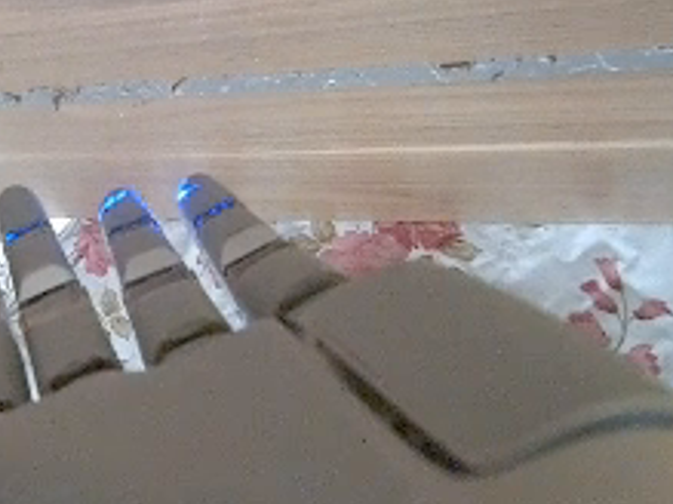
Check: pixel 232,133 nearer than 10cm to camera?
No.
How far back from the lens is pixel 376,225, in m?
Around 0.56m.
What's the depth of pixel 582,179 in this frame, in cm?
Around 46cm.
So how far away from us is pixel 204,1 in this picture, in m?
Around 0.24m.
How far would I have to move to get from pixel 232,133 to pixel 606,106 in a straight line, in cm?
Around 16cm.
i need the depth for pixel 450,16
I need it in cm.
Around 27cm.
